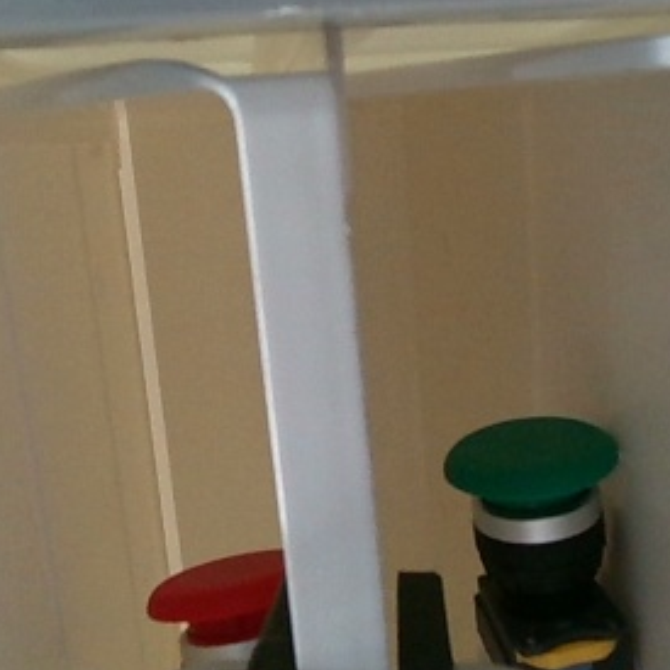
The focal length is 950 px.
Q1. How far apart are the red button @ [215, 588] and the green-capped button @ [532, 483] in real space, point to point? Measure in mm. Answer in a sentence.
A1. The actual distance between the red button @ [215, 588] and the green-capped button @ [532, 483] is close to 69 mm.

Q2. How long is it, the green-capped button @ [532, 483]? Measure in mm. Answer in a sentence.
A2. In the real world, the longest dimension of the green-capped button @ [532, 483] is about 37 mm.

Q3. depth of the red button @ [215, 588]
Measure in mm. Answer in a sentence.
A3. The range from the camera to the red button @ [215, 588] is 189 mm.

